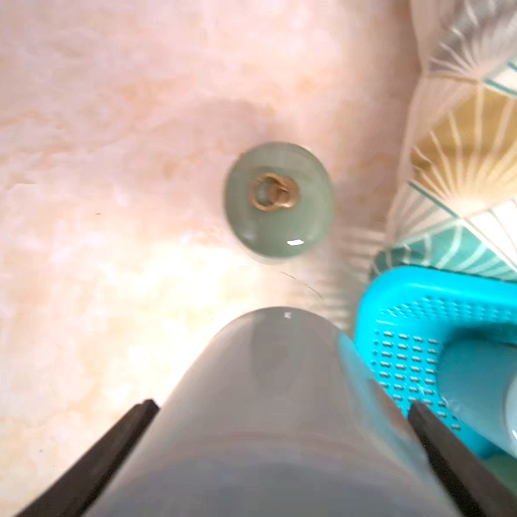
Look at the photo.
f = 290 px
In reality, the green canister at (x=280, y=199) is 8 cm wide.
